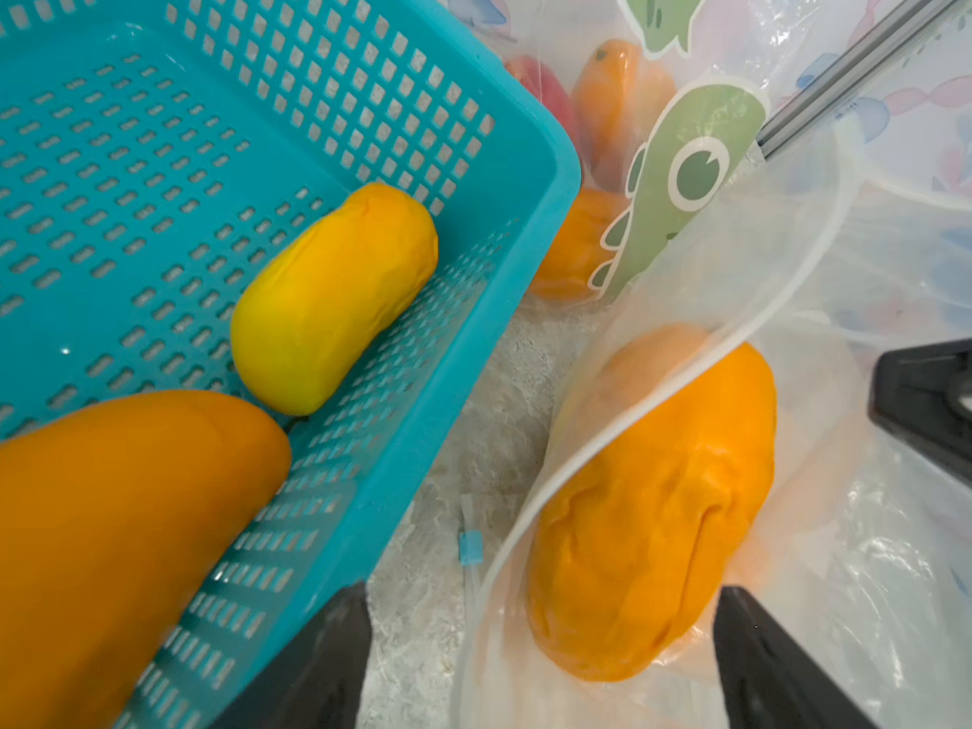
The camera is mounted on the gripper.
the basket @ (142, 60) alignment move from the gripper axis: 20.8 centimeters to the left; 8.6 centimeters up.
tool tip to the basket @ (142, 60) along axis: 22.5 centimeters.
